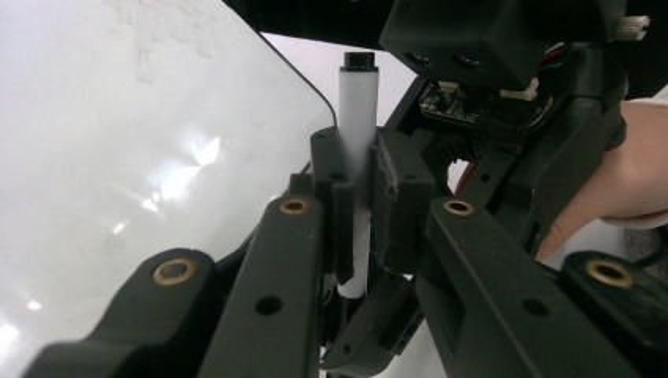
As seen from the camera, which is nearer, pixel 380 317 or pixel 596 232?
pixel 380 317

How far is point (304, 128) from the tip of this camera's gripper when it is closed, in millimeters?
184

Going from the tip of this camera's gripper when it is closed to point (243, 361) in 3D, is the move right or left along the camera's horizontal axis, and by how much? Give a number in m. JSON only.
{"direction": "left", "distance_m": 0.017}

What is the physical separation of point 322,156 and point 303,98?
0.21 metres

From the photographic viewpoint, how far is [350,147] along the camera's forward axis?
11.1cm

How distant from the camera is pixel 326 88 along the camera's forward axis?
0.41 metres

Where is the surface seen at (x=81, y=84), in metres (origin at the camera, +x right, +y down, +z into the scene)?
(-0.155, -0.064, 0.208)

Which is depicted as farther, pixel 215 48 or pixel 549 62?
pixel 215 48

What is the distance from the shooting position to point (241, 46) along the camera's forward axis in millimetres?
277

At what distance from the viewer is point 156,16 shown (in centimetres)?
24.7

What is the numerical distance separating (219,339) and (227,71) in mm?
250

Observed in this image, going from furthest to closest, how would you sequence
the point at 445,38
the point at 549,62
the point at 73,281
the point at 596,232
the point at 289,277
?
the point at 596,232, the point at 73,281, the point at 549,62, the point at 445,38, the point at 289,277

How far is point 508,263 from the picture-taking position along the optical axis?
6.3cm

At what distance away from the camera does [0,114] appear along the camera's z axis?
0.18m

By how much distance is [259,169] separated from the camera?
248 millimetres

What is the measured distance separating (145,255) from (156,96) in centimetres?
10.7

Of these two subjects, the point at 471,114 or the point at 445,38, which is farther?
the point at 471,114

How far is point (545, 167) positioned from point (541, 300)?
86mm

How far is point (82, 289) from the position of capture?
0.17 meters

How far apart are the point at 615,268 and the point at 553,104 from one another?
0.304 ft

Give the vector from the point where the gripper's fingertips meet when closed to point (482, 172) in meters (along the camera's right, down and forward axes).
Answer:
(0.055, -0.002, 0.029)

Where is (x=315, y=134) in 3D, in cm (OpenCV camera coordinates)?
(-0.6, -1.8, 11.5)

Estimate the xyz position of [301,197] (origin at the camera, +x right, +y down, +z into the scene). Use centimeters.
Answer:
(-0.8, 0.2, 8.4)

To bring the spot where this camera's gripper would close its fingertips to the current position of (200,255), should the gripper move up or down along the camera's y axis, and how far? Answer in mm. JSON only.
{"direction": "down", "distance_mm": 18}

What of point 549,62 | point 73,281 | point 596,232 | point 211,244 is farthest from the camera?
point 596,232

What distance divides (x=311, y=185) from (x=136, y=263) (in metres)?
0.14

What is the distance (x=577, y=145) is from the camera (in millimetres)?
131
